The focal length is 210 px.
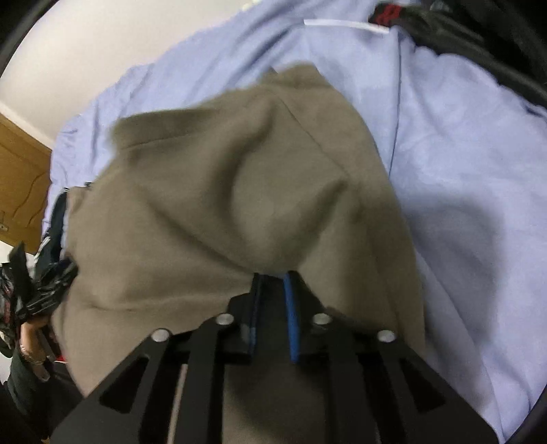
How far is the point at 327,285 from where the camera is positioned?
0.099m

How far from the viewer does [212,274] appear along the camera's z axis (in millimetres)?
109

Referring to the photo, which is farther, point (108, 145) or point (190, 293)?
point (108, 145)

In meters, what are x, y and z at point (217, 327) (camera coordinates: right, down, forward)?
(-0.021, 0.037, 0.070)

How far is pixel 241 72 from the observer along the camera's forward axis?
193mm

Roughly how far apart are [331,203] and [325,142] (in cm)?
4.3

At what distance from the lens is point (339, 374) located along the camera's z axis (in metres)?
0.050

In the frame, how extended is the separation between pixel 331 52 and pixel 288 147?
0.134m

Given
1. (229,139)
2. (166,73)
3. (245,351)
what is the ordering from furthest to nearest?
(166,73)
(229,139)
(245,351)

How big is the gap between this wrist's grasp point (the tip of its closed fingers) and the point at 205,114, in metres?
0.134

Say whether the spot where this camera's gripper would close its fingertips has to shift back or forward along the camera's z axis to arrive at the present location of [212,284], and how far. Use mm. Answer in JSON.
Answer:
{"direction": "back", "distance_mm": 21}

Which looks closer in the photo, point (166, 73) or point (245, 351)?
point (245, 351)

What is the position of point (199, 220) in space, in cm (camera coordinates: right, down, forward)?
(-4.2, -0.5, 11.2)

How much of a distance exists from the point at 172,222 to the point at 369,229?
113mm

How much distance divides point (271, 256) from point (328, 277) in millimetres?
31

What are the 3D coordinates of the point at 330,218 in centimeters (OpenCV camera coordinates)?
(3.0, -0.6, 10.9)

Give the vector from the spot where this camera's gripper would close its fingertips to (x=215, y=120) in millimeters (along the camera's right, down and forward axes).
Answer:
(-44, -116, 6)

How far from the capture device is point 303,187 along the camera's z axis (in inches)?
4.41

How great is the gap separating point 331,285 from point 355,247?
23 millimetres

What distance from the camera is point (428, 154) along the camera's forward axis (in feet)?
0.341

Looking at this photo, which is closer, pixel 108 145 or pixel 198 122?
pixel 198 122

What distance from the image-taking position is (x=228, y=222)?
11.4cm

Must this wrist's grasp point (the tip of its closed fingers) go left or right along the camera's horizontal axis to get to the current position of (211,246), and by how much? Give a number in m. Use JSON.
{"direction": "left", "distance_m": 0.037}

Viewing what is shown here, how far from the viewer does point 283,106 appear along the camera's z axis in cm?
13.2

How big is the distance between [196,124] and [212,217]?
0.078m

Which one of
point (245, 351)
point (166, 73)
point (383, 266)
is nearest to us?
point (245, 351)

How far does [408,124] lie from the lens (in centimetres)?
11.2
